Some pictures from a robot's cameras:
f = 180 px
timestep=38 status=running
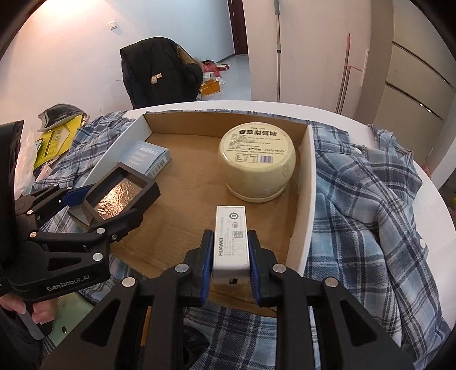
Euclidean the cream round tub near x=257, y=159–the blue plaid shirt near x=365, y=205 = 11.6 centimetres
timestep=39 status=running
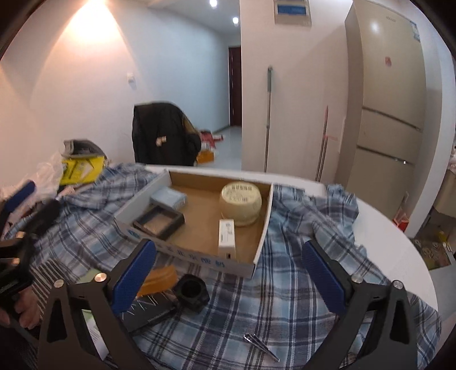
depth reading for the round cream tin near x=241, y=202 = 27.5 centimetres
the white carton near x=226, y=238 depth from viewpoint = 21.8 centimetres
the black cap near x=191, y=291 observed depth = 16.7 centimetres
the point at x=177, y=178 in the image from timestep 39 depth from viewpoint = 39.7 centimetres
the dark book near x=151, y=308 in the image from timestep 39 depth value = 14.5 centimetres
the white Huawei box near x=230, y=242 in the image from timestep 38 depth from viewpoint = 9.9 centimetres
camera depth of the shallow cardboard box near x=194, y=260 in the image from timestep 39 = 22.3 centimetres
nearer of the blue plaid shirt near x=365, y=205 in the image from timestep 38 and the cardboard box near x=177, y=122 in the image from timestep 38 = The blue plaid shirt
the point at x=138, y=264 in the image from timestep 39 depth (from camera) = 7.7 centimetres
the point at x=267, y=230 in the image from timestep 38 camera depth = 15.4 centimetres
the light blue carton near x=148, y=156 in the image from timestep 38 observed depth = 20.0 centimetres
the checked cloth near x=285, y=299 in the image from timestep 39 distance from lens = 17.9 centimetres
